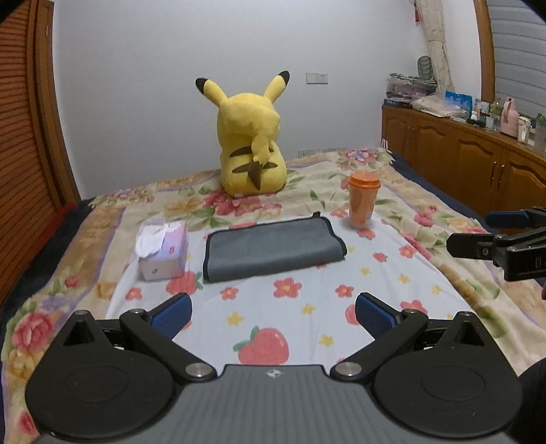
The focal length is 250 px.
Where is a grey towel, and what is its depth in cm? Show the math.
Pixel: (277, 247)
Edges: (204, 260), (336, 235)
Apparent span = sqrt((336 - 204)**2 + (260 - 235)**2) = 134 px
Physical span ~ 29.9 cm
Distance = focal length * physical span / apparent span = 250 * 29.9 / 134 = 55.8 cm
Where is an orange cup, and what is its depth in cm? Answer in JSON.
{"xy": [364, 185], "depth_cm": 56.6}
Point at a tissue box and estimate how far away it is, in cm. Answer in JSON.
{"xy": [167, 264], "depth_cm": 48.5}
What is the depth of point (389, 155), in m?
1.14
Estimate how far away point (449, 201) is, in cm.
79.3
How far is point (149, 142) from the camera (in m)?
1.58
